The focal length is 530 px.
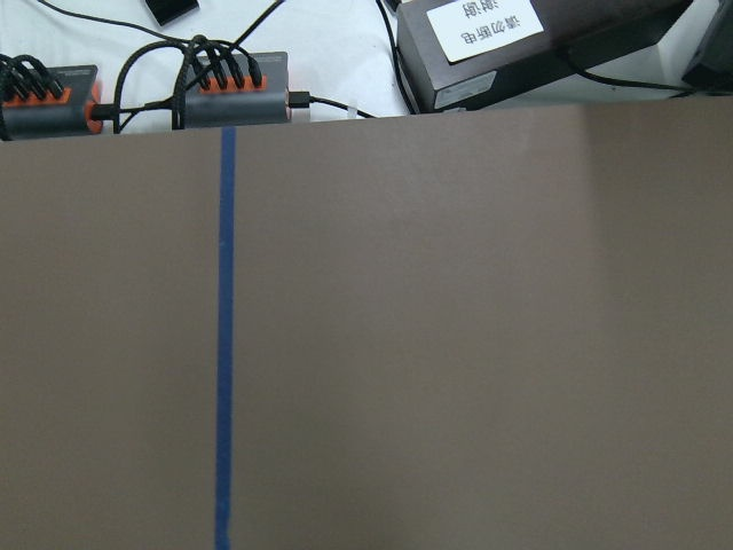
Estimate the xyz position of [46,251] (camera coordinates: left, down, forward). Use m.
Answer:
(0.224, -0.015, 0.369)

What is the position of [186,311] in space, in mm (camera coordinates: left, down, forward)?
(123, 26, 358)

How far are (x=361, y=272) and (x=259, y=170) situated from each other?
10.3 centimetres

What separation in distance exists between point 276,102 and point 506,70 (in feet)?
0.616

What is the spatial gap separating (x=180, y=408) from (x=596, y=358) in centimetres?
27.3

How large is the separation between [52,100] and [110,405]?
0.911 feet

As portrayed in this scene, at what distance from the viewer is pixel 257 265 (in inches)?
14.23

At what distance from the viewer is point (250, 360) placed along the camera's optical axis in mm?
351

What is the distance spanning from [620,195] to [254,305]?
259mm

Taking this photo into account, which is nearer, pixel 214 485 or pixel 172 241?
pixel 214 485

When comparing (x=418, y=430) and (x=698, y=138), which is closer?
(x=418, y=430)

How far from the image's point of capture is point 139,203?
0.372 metres

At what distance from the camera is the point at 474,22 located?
0.420 meters

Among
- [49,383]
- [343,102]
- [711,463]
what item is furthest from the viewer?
[343,102]

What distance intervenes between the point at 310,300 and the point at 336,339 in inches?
1.23

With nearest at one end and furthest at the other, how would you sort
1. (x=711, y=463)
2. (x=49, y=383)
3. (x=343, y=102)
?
(x=711, y=463)
(x=49, y=383)
(x=343, y=102)

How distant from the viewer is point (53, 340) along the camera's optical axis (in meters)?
0.358

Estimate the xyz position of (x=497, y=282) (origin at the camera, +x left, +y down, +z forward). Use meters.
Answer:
(-0.087, 0.006, 0.353)

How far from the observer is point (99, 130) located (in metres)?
0.469

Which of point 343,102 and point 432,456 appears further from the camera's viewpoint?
point 343,102

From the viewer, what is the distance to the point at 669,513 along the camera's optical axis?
32.6 cm

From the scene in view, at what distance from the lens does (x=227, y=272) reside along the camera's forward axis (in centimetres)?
36.1

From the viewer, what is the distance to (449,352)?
13.66 inches
